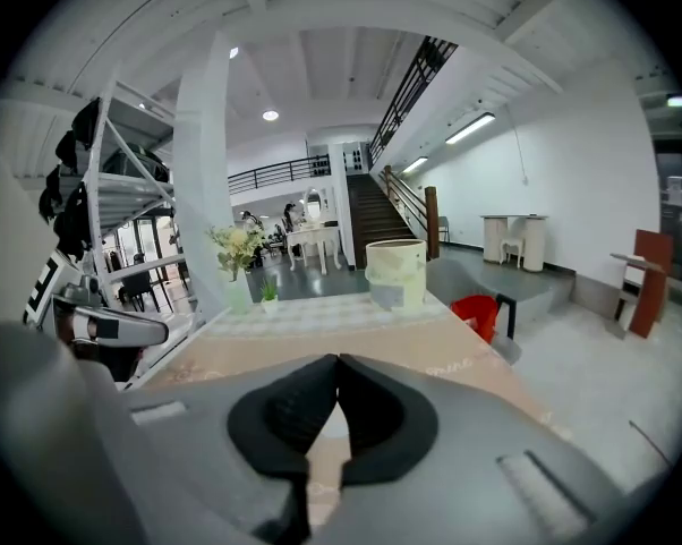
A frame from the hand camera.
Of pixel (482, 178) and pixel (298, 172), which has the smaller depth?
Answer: pixel (482, 178)
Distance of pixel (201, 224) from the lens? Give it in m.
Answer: 0.70
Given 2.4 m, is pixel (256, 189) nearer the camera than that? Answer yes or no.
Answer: No
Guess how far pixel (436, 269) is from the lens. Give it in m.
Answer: 0.88
